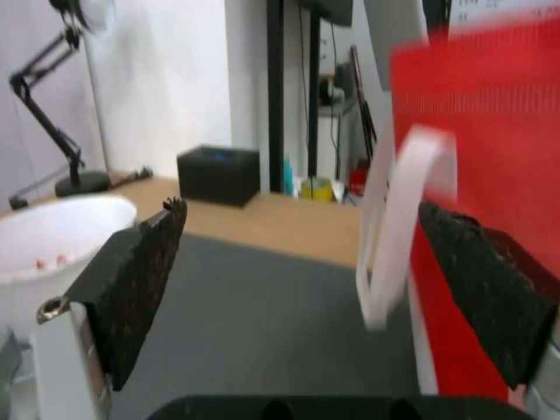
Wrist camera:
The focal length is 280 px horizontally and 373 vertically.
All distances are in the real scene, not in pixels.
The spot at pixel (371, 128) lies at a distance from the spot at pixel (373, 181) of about 2650 millimetres.
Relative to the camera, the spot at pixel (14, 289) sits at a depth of 352 millimetres.
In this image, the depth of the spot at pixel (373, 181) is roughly 267 millimetres.
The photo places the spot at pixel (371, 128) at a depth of 2734 millimetres.
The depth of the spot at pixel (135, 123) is 981 millimetres.
